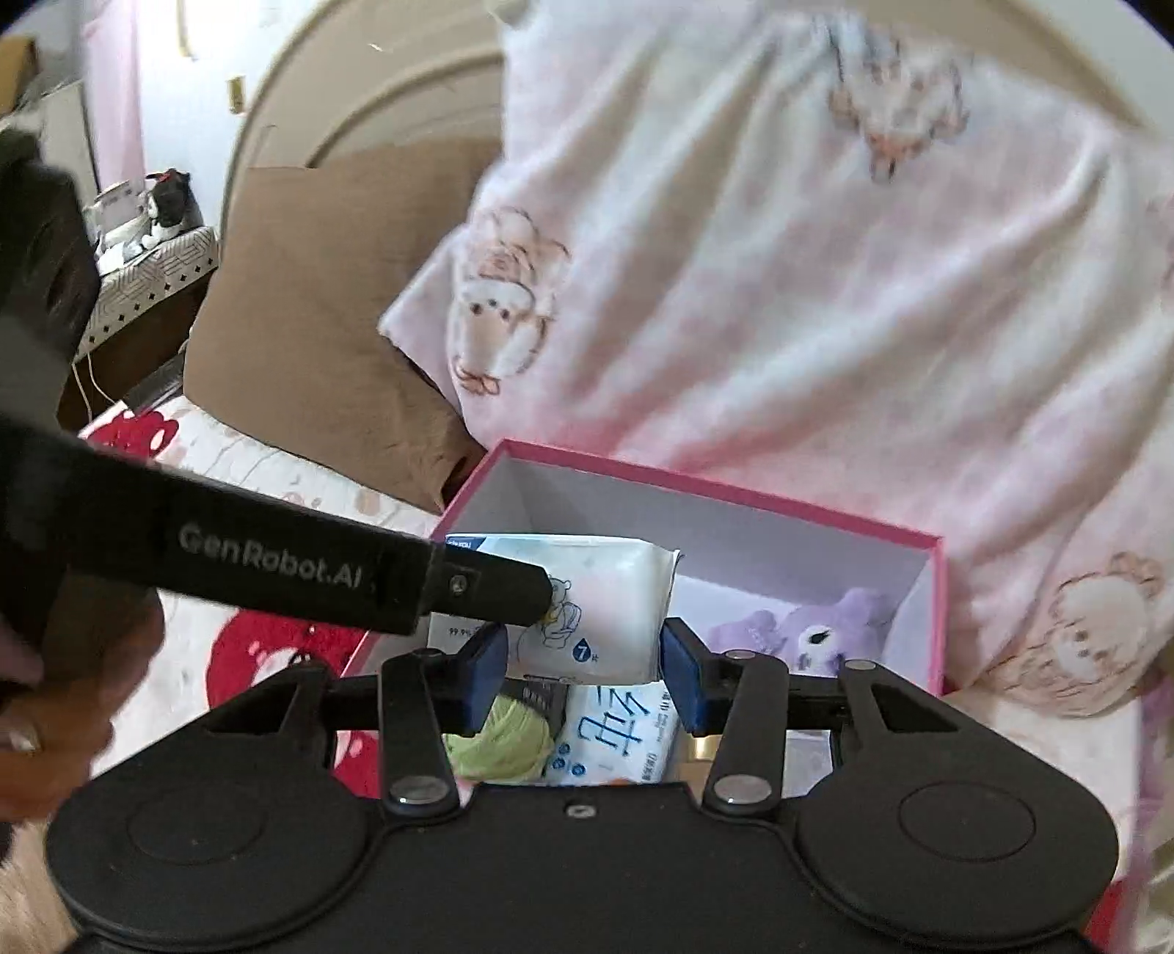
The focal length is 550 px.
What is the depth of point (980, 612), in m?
0.269
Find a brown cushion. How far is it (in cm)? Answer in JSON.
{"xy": [291, 362], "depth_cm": 50.8}
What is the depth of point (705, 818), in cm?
5.3
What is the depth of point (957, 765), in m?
0.053
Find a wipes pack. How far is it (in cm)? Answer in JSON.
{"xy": [596, 634], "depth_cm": 13.5}
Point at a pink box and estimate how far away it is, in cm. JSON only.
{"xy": [752, 551], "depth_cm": 33.8}
